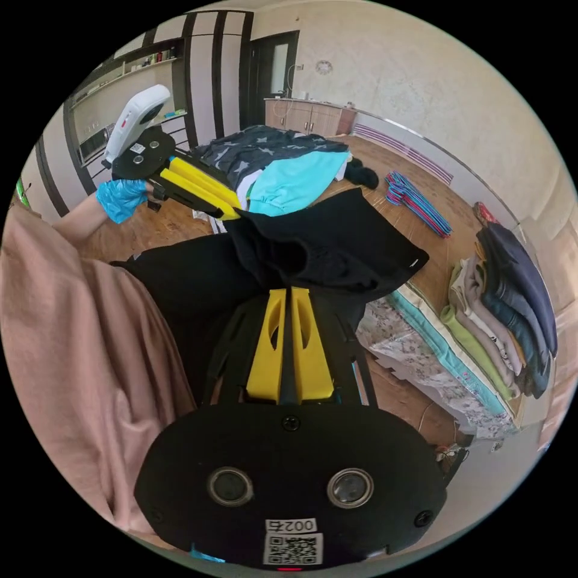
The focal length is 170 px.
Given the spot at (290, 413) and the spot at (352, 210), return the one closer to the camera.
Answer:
The closer one is the spot at (290, 413).
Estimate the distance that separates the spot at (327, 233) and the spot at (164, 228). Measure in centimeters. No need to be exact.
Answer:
Around 156 cm.
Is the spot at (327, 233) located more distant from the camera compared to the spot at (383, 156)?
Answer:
no
